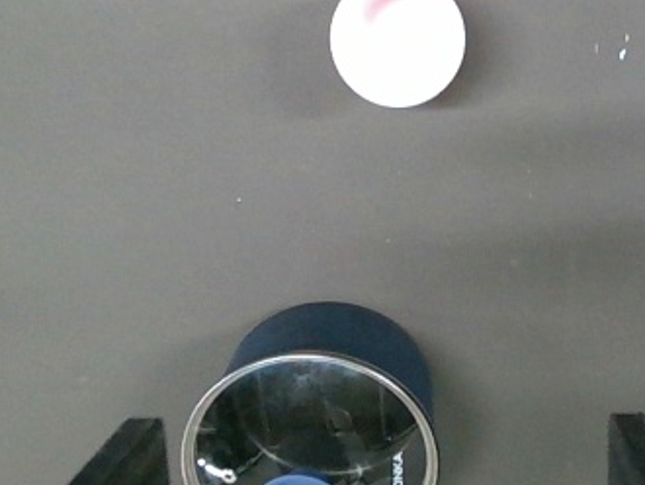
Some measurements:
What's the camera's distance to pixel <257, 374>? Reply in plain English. Its depth is about 52.5 centimetres.
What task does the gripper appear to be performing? Possibly reaching for the lidded pot
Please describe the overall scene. A dark blue pot-like object with a clear, metal-rimmed lid sits at the bottom of the view, between two dark gripper fingers. A round white object with a pinkish mark is near the top, and both rest on a plain grey surface.
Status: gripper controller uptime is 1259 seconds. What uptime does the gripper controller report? The gripper controller reports an uptime of 1259 seconds.
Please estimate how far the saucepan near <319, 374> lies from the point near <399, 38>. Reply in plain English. 23.2 centimetres or so.
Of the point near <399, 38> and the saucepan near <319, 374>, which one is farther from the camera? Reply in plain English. The saucepan is further away.
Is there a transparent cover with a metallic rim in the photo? Yes, a transparent cover with a metallic rim is visible.
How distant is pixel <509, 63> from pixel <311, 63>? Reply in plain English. The distance is about 13.4 centimetres.
